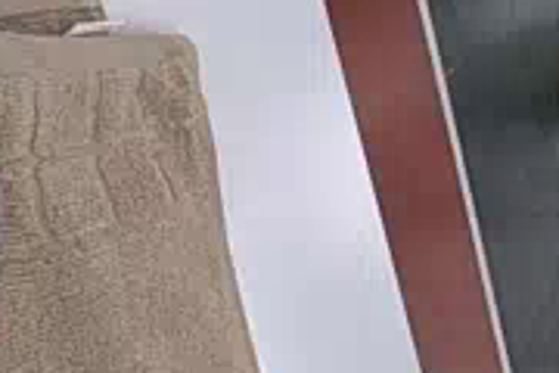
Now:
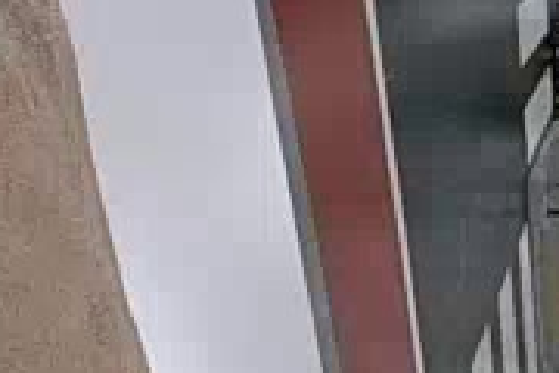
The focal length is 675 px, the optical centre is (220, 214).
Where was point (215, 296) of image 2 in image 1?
[283, 278]
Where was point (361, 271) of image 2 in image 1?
[438, 280]
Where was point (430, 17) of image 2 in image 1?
[487, 9]
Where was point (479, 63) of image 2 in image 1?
[543, 55]
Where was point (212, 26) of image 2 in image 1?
out of view
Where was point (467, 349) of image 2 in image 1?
[557, 359]
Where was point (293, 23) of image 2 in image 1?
[344, 22]
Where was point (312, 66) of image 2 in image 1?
[367, 66]
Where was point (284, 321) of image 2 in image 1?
[372, 312]
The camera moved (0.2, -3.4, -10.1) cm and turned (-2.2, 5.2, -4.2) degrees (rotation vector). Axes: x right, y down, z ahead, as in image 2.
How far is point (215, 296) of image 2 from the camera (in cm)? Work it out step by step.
Same point in image 1: (283, 278)
Lens distortion: small
Without the rotation = (283, 278) rotated by (2.2, -5.2, 4.2) degrees = (218, 254)
Shift in y = 254 - 296 = -42 px
Pixels from centre = 254 - 214 = 40 px
Depth = (focal length * move down - pixels from centre * move ahead) / shift = (675 * (-3.4) - 40 * (-10.1)) / (-42) = (-2295 - (-404)) / (-42) = -1891 / (-42) = 45.0 cm
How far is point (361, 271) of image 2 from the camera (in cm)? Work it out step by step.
Same point in image 1: (438, 280)
Lens distortion: small
Without the rotation = (438, 280) rotated by (2.2, -5.2, 4.2) degrees = (367, 266)
Shift in x = 367 - 361 = 6 px, too small to triangulate
Depth: about 281.6 cm
